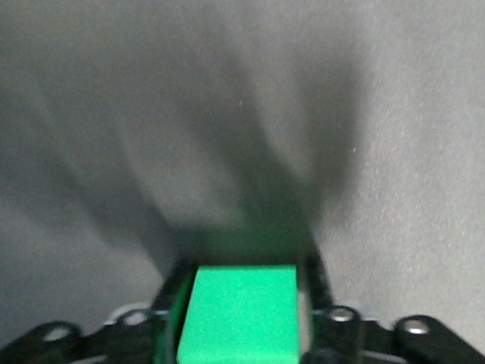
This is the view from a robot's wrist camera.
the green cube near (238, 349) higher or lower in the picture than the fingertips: lower
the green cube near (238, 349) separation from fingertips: 1.9 inches
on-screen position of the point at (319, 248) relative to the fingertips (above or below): above
